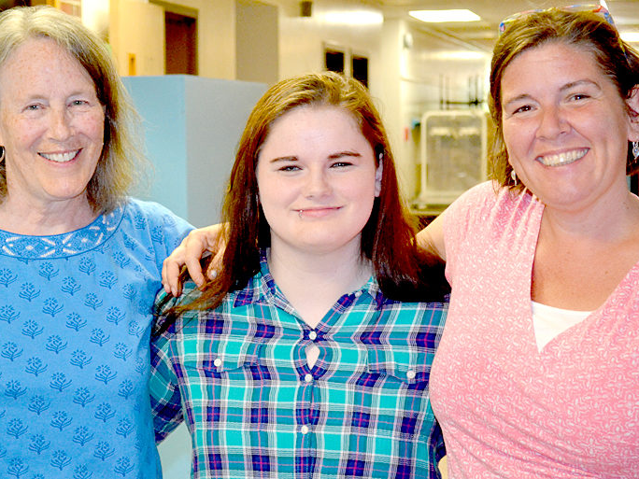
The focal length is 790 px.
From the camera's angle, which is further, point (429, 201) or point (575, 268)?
point (429, 201)

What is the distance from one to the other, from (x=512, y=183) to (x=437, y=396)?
1.77 ft

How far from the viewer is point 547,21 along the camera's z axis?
1.66 meters

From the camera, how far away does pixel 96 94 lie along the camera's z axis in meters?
1.87

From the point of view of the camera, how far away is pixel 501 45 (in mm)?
1725

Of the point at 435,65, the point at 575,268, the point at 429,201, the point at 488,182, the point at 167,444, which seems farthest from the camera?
the point at 435,65

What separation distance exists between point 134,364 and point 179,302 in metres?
0.17

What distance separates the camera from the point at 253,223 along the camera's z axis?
1.83m

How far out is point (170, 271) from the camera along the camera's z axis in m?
1.79

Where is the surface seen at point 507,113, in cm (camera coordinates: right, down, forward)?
(40, -27, 169)

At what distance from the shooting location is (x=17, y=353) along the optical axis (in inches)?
66.2

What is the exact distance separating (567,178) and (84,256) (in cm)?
106

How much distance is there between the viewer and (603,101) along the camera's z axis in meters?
1.59

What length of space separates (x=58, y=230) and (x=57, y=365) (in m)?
0.32

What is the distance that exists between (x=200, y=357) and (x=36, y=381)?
348mm

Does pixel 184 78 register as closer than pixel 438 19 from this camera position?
Yes

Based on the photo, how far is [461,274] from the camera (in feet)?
5.65

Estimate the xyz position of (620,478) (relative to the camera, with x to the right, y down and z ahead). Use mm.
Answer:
(542, 430, 1436)

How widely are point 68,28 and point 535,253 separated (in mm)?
1164

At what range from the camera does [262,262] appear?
184 cm

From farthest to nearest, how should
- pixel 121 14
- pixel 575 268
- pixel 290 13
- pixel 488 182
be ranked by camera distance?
pixel 290 13 > pixel 121 14 > pixel 488 182 > pixel 575 268

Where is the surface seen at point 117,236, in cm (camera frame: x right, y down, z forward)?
(-48, -1, 188)

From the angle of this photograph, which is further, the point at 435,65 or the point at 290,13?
the point at 435,65
